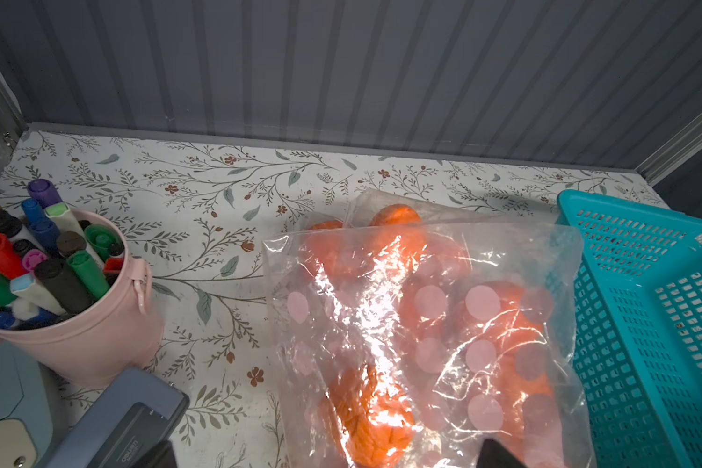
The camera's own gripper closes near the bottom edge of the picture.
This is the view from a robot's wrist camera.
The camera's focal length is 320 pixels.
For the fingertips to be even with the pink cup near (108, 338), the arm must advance 12.3 cm.
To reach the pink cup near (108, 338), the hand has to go left.
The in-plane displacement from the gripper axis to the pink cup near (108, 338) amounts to 15.8 cm left and 5.3 cm down.
